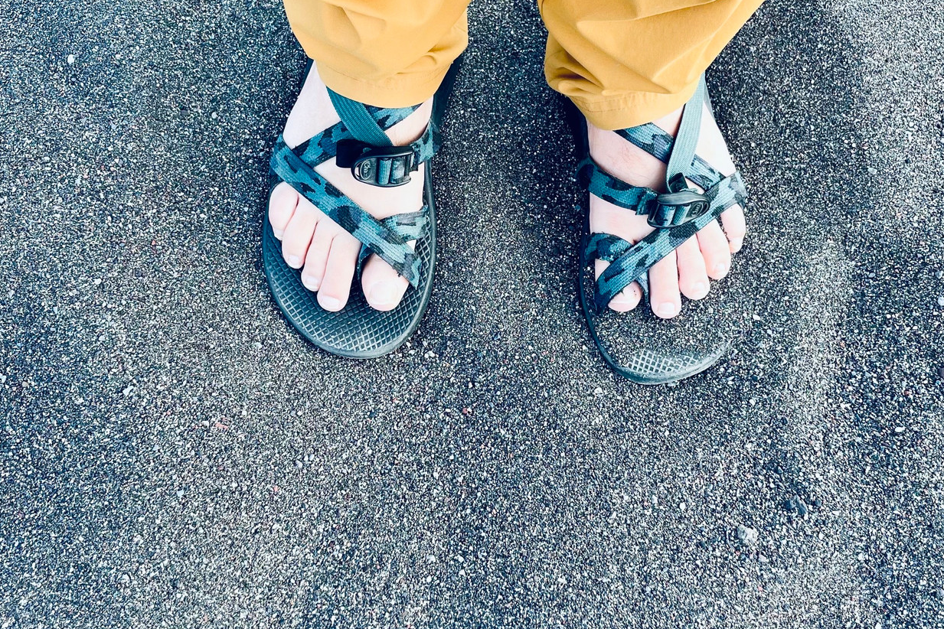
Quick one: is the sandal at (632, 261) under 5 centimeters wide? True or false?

false

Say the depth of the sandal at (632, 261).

60.4 centimeters

